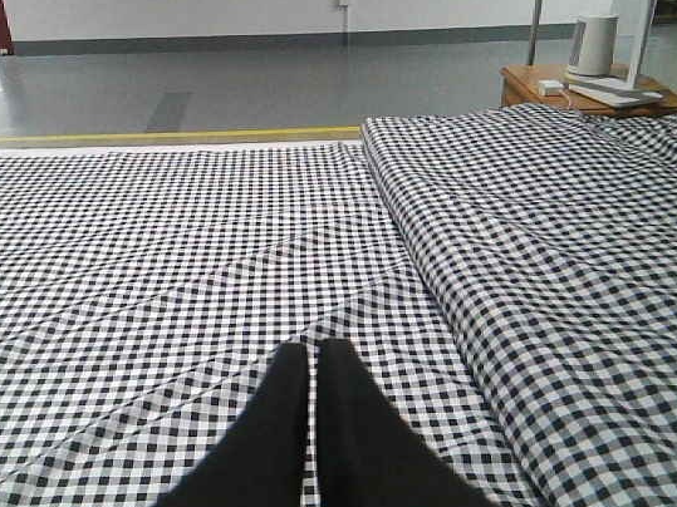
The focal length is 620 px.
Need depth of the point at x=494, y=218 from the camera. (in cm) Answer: 95.9 centimetres
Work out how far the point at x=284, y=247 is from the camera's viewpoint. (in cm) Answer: 105.2 centimetres
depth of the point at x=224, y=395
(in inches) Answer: 29.5 inches
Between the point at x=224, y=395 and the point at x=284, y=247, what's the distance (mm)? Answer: 356 millimetres
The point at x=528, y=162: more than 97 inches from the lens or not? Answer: No
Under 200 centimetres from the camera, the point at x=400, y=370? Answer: Yes
